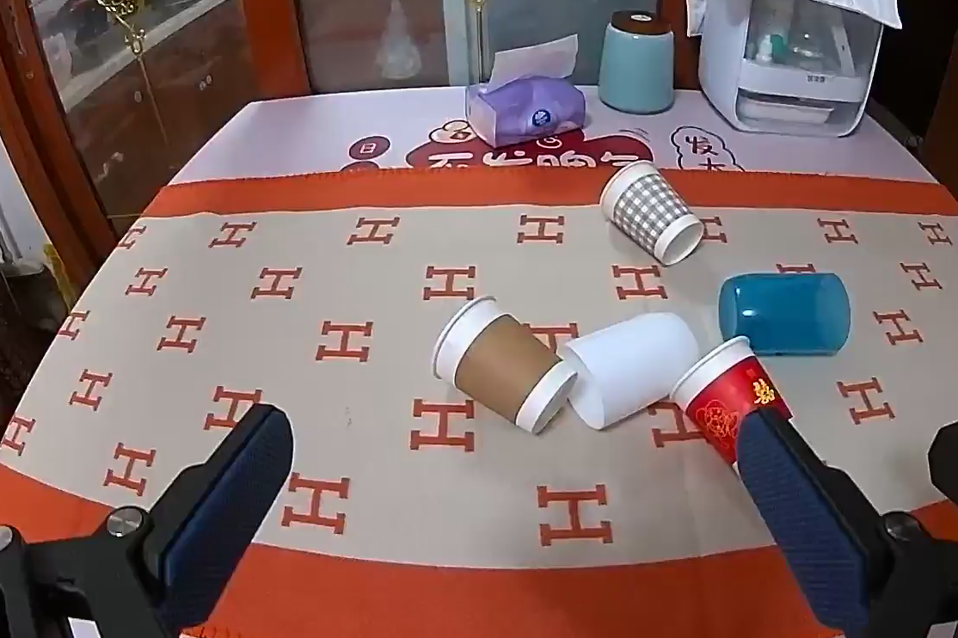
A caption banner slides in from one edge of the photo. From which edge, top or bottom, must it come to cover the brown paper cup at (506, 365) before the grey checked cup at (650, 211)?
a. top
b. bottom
b

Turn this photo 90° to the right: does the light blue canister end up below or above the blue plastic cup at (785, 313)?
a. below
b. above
b

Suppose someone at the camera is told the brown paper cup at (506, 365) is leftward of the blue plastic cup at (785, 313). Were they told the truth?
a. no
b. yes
b

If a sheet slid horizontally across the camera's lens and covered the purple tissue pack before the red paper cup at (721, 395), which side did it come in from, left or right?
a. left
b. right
a

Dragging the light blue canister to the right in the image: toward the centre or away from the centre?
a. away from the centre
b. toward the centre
a

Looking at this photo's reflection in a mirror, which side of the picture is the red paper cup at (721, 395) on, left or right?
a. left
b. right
a

